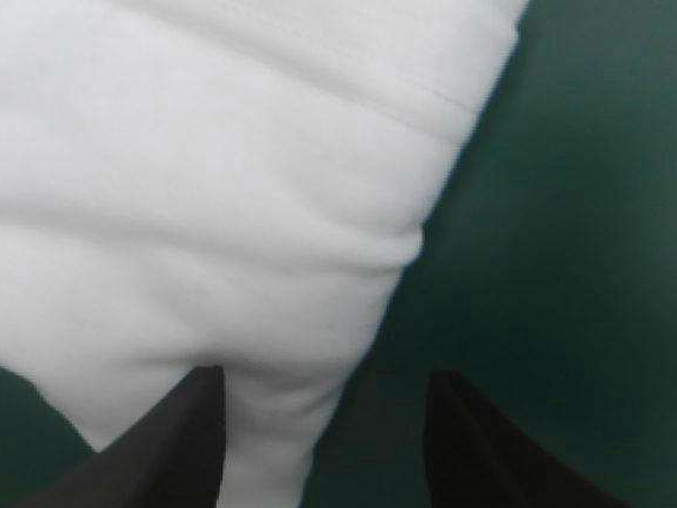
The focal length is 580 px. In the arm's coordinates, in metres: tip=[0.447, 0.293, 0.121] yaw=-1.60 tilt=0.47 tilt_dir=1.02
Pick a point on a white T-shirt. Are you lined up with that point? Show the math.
White T-shirt: at (178, 178)
Where the gripper would land: (359, 378)
Error right in the image ≈ -0.025 m
Error up in the image ≈ 0.047 m
Image right, in the arm's axes = (cos(yaw), sin(yaw)) = (cos(-1.60), sin(-1.60)) = (-0.029, -1.000)
Image up, in the arm's axes = (-sin(yaw), cos(yaw)) = (1.000, -0.029)
Move = error right × image right + error up × image up = -0.025 × (-0.029, -1.000) + 0.047 × (1.000, -0.029) = (0.048, 0.024) m
Target = tip + move = (0.447, 0.293) + (0.048, 0.024) = (0.495, 0.317) m
Length of the move = √(0.048² + 0.024²) = 0.054 m
Lined up (within 0.02 m)? 0.054 ≥ 0.02, so no
